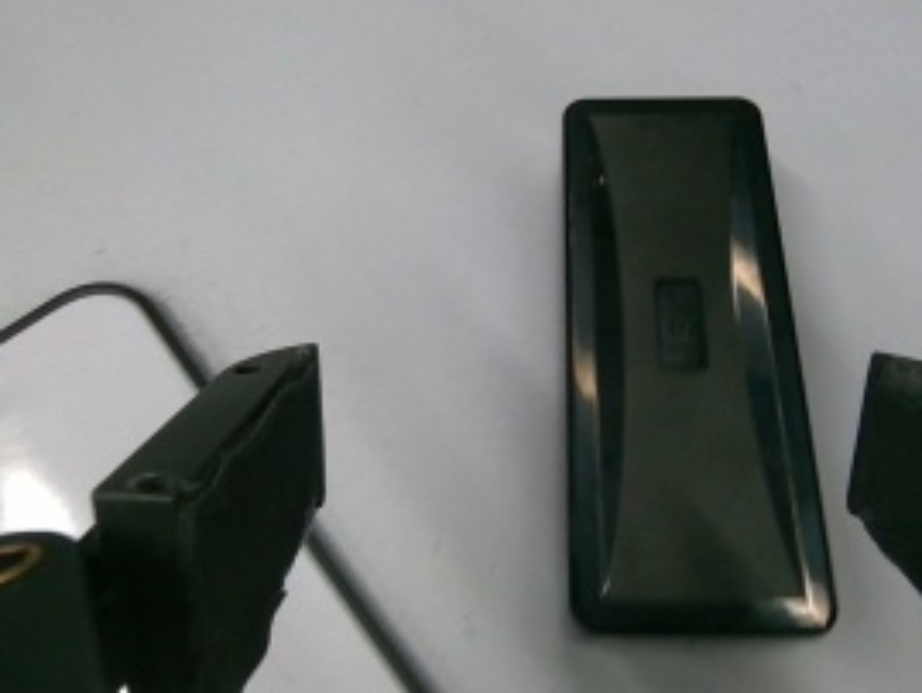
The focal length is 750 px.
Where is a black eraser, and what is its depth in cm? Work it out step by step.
Pixel: (687, 365)
Opposite edges: (570, 369), (796, 365)
Size in the image = √((796 - 570)² + (369 - 365)²) = 226 px
Actual size ≈ 4.6 cm
Distance = focal length · actual size / size in the image = 750 · 4.6 / 226 = 15.3 cm
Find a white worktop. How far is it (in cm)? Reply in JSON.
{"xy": [214, 94], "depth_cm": 22.4}
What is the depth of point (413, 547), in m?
0.164
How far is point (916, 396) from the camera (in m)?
0.086
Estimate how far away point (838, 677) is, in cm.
14.9
